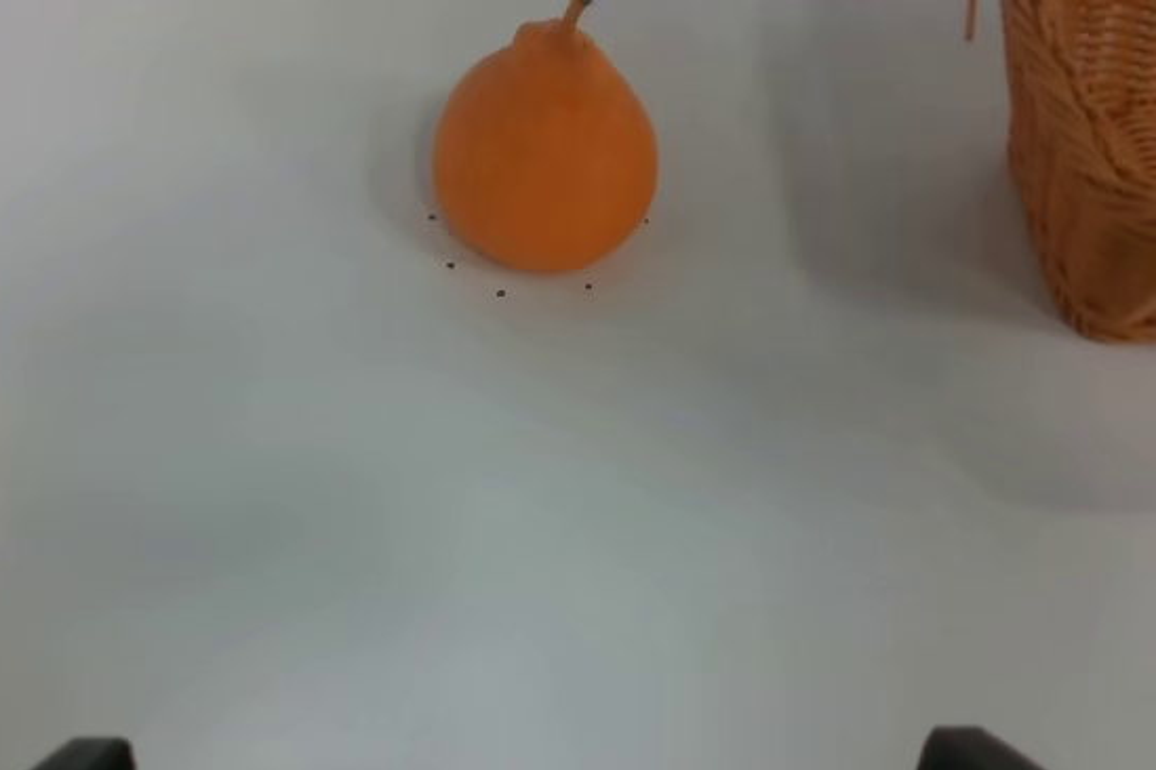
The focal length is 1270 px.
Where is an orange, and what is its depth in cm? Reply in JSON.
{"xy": [546, 152], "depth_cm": 44.8}
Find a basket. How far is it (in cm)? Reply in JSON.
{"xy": [1085, 169], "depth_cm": 42.4}
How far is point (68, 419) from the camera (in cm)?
45.3
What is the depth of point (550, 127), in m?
0.445
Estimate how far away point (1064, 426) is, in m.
0.457
